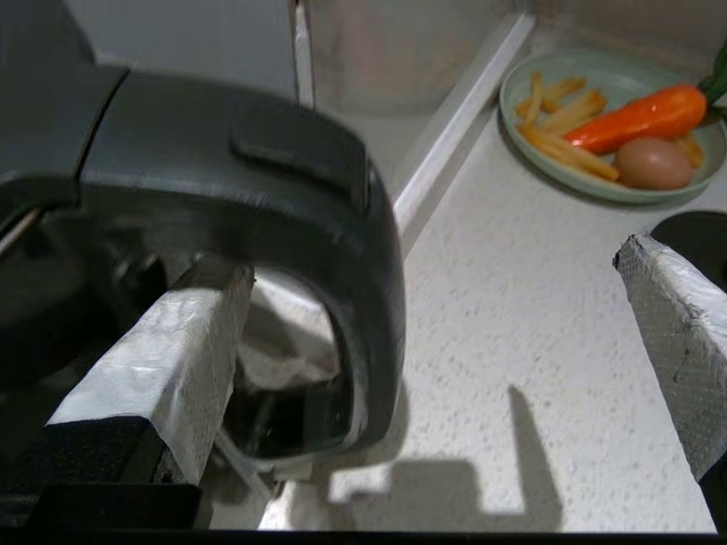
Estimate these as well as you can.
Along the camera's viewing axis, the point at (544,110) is 44.6 cm out.
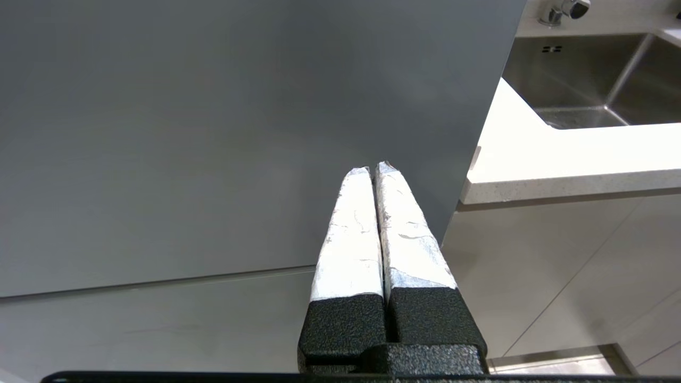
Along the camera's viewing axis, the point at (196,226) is 30.5 cm out.
